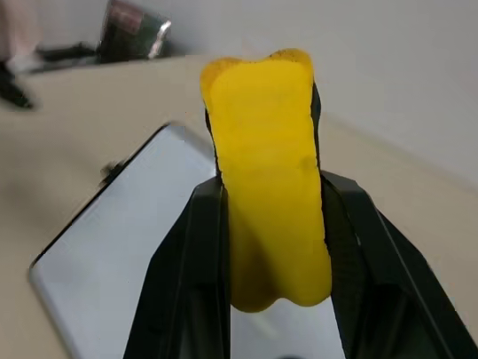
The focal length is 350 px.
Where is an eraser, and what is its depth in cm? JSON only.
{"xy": [269, 200], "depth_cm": 8.1}
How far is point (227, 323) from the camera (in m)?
0.068
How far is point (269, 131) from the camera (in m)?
0.085
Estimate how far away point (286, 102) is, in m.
0.087
